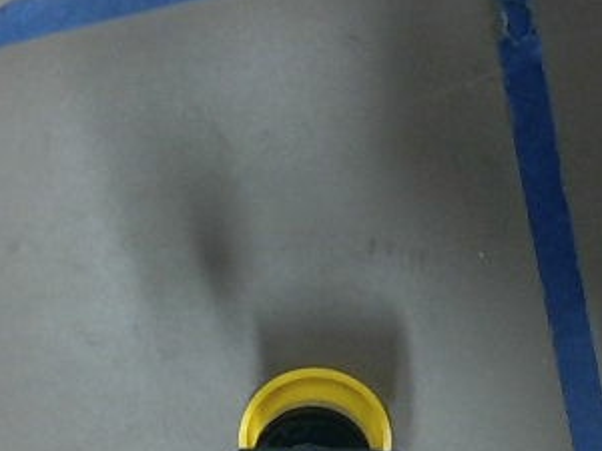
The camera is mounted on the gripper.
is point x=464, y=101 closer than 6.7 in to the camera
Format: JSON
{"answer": false}
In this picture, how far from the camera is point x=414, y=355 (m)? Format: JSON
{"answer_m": 0.236}
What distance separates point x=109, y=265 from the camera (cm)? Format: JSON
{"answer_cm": 23.5}
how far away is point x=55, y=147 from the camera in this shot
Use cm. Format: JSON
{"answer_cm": 23.1}
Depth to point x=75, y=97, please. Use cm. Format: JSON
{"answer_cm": 22.8}
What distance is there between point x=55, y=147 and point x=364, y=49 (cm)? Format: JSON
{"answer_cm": 7.9}
